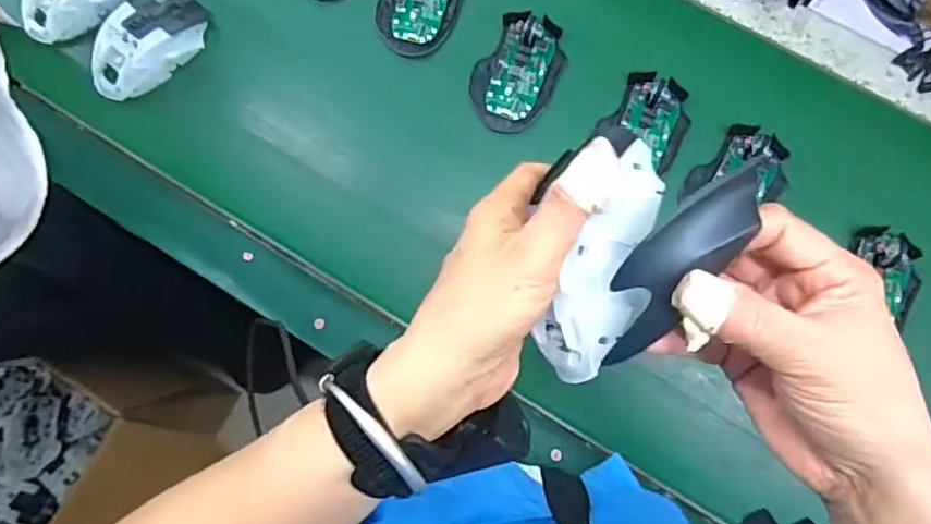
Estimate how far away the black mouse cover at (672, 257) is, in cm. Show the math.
Endpoints: (759, 179), (604, 359)
Physical size ~ 9.5 cm
Apparent size = sqrt((759 - 604)**2 + (359 - 179)**2) = 238 px
Focal length ~ 640 px
Distance from the camera = focal length * physical size / apparent size = 640 * 9.5 / 238 = 25.5 cm
